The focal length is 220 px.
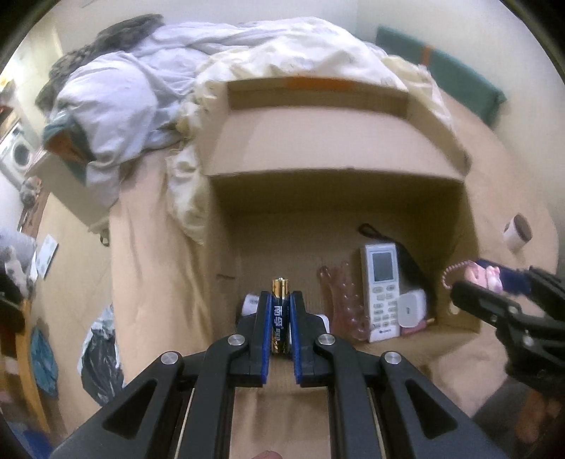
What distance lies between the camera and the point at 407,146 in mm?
206

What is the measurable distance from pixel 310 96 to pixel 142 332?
1.335ft

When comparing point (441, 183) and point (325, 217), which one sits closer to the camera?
point (441, 183)

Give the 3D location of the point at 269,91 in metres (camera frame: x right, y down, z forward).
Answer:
(-0.015, -0.210, 0.256)

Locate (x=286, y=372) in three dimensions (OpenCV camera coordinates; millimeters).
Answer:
(6, 122, 175)

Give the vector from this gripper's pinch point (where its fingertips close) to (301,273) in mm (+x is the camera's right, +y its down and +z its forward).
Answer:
(25, 5, 125)

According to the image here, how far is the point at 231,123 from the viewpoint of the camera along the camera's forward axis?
24.1 cm

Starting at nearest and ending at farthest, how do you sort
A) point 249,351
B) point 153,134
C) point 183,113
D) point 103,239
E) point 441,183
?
point 249,351 → point 441,183 → point 183,113 → point 153,134 → point 103,239

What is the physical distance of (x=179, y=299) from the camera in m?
0.26

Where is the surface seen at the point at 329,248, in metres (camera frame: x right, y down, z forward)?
(0.061, 0.010, 0.261)

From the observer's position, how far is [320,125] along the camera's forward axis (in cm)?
22.8

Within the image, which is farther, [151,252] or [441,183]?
[151,252]

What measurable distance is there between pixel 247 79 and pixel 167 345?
1.221 feet

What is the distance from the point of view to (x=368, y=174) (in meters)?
0.18

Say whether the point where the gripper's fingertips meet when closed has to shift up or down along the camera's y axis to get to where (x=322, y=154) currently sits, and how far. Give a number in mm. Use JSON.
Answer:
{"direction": "up", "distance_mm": 113}

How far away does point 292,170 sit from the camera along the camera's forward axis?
17.3 centimetres

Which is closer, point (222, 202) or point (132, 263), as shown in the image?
point (222, 202)

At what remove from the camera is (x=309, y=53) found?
0.850 feet

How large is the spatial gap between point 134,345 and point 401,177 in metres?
0.38

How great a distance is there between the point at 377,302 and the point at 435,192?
15.1cm

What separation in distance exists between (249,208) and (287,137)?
9.1 centimetres

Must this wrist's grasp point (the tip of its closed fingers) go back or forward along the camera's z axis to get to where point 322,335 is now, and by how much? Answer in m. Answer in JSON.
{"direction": "back", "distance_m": 0.052}

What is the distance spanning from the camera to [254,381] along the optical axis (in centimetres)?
6.5

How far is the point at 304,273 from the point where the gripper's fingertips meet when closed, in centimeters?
12.8

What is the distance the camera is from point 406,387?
0.05 meters

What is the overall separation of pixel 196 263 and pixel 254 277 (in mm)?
86

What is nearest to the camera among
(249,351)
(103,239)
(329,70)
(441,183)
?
(249,351)
